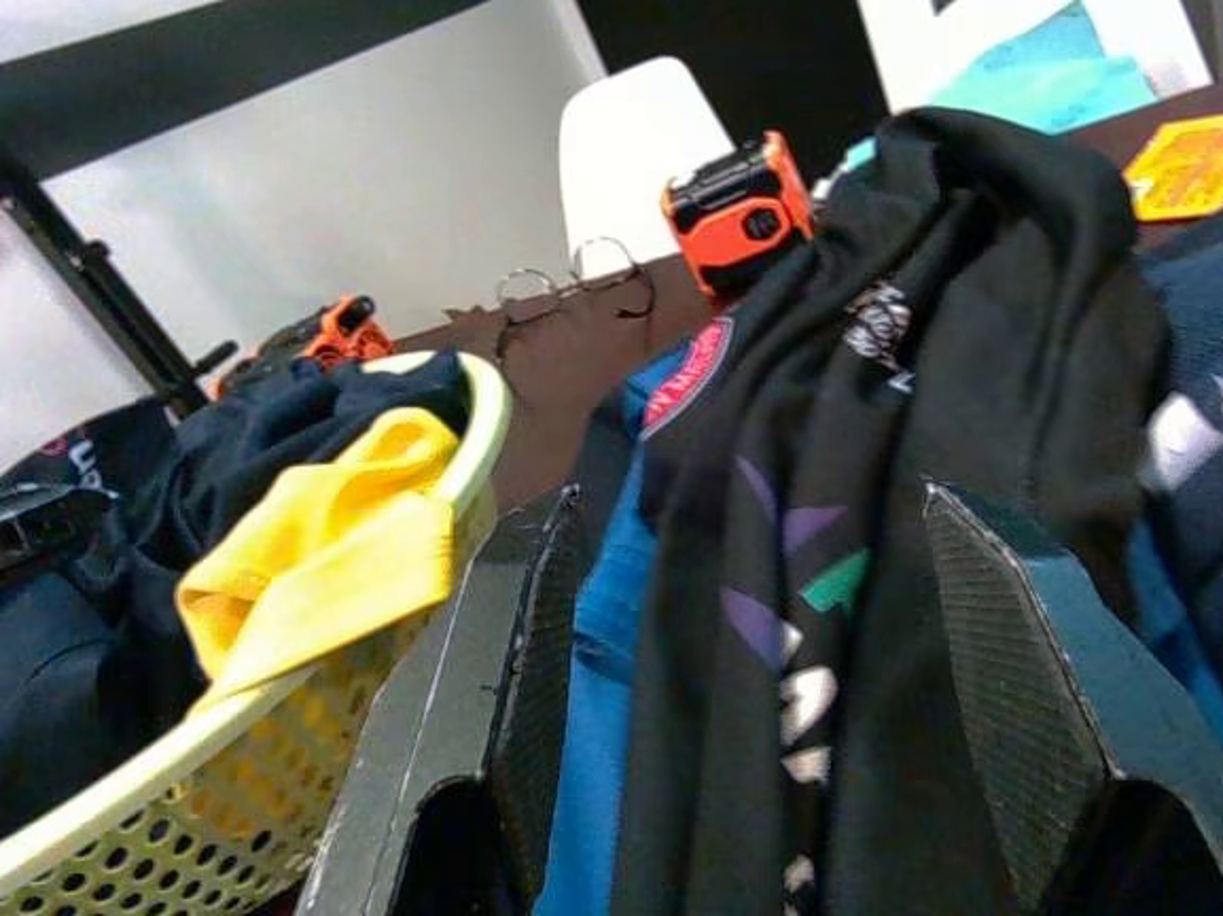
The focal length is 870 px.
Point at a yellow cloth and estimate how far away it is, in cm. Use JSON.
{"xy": [342, 554], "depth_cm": 24.3}
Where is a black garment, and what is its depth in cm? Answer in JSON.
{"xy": [963, 333], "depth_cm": 20.1}
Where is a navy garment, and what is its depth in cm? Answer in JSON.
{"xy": [609, 599], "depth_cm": 22.9}
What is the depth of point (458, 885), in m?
0.068
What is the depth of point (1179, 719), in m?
0.071
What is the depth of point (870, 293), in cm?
22.4
